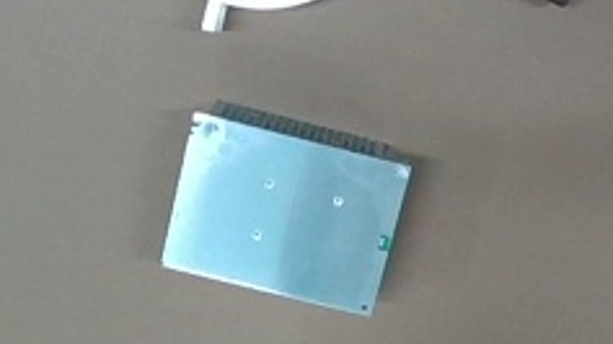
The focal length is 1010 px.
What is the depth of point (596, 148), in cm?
62.3
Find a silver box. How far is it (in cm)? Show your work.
Pixel: (290, 203)
Edge pixels: (179, 181), (395, 234)
Span in the image = sqrt((395 - 179)^2 + (234 - 181)^2) = 222 px
Physical span: about 13.1 cm
Distance from the camera = focal length * physical span / span in the image = 1010 * 13.1 / 222 = 59.6 cm
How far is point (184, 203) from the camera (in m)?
0.59
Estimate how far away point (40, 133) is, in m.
0.62
